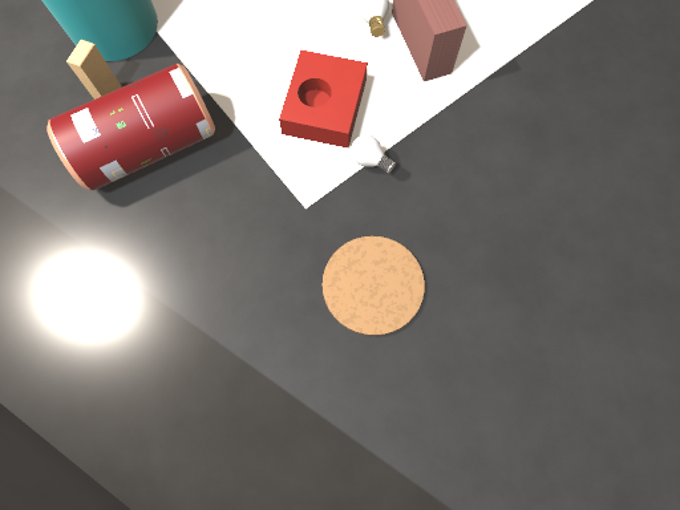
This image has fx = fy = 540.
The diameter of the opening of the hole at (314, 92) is 3.0cm.
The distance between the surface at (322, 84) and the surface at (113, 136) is 18.7cm.
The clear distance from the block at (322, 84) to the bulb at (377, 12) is 4.1cm.
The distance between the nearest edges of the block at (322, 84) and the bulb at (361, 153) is 0.5cm.
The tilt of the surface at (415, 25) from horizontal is 90°.
